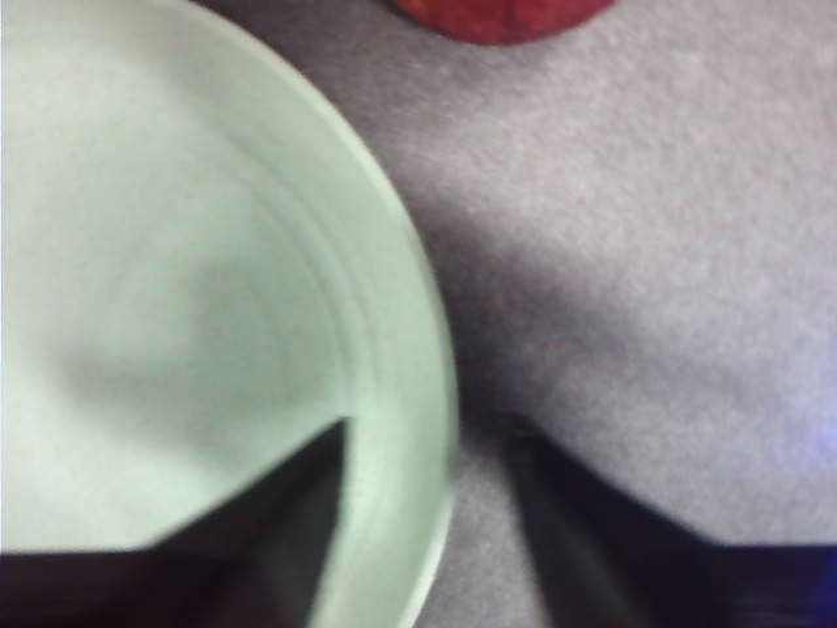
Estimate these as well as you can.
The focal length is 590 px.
The green plate at [219, 288] lies roughly 66 mm from the fingertips.
Along the camera's viewing axis, the apple at [468, 20] is 137 mm out.
The lateral and vertical move bringing the gripper in line with the apple at [468, 20] is 9 mm right and 87 mm up.
